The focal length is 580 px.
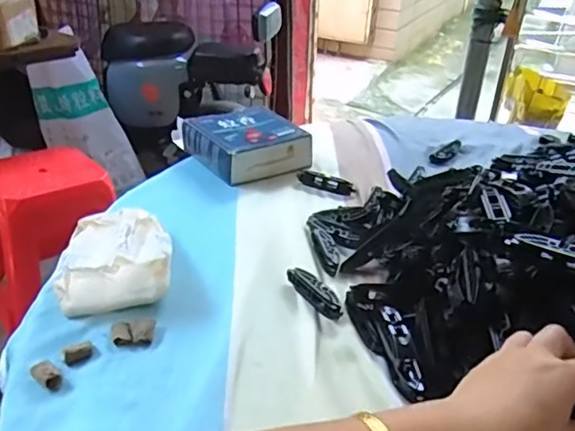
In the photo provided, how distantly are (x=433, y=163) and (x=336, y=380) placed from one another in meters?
0.524

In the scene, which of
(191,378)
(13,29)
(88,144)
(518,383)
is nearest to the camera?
(518,383)

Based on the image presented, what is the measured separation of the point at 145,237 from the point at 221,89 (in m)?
2.323

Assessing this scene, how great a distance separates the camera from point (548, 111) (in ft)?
8.189

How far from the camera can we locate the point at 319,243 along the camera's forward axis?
65.6 centimetres

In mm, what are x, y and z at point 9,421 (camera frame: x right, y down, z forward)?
(-211, 156, 438)

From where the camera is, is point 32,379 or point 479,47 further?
point 479,47

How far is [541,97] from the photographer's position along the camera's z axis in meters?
2.498

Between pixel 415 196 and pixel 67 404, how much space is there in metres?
0.442

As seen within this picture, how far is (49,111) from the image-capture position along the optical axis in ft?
7.567

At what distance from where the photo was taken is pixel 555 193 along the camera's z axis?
1.800ft

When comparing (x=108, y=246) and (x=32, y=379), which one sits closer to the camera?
(x=32, y=379)

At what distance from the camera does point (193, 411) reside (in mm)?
444

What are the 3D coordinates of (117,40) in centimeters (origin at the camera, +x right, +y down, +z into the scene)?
(-74.3, -76.6, 252.0)

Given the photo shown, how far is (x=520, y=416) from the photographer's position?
31.8 centimetres

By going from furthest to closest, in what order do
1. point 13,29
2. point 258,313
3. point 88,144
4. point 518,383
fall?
point 88,144 > point 13,29 > point 258,313 > point 518,383

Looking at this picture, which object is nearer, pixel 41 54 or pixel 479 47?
pixel 41 54

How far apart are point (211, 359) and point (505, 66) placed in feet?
8.033

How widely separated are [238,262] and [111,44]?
221.9 centimetres

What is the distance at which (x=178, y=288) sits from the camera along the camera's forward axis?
1.914ft

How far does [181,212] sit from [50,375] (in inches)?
11.54

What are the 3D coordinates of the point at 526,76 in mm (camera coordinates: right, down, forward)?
(1091, -635, 2643)

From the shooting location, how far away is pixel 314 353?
20.20 inches
